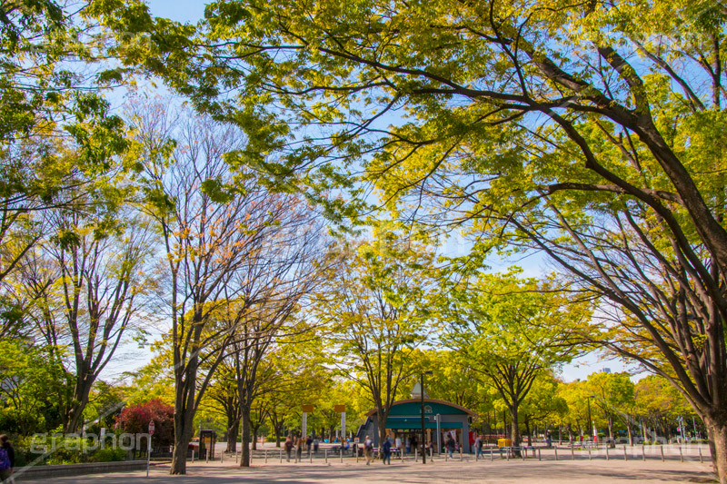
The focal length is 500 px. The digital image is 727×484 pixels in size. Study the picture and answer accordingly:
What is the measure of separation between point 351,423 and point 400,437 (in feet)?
143

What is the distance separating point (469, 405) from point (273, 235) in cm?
4661

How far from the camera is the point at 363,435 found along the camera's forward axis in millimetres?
40281

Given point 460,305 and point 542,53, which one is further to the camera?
point 460,305

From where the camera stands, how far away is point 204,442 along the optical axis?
3391 cm

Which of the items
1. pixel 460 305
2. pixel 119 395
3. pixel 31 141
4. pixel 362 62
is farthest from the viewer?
pixel 119 395

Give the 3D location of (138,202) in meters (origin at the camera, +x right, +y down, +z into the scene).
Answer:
(-5.30, -0.94, 11.73)

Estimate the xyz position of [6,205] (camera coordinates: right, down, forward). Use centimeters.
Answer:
(-777, -79, 1083)

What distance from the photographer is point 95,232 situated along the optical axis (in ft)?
35.0

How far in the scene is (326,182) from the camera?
9508mm

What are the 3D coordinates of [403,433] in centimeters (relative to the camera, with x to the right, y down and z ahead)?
(312, 1516, 3931)

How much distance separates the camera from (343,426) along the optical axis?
27609 mm

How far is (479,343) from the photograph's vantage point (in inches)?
1074

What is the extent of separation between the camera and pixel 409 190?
11242 millimetres

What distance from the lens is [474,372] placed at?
38.9 metres

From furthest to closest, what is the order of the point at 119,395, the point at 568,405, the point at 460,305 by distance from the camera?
the point at 568,405, the point at 119,395, the point at 460,305

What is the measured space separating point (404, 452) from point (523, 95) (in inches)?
1343

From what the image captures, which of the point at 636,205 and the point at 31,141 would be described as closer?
the point at 31,141

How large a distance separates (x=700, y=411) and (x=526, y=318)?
6987 millimetres

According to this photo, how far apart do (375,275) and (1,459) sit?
29.0 feet

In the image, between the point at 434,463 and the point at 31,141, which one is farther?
the point at 434,463

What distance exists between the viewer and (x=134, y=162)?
10.8 m

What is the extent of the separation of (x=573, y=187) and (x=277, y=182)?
5403mm
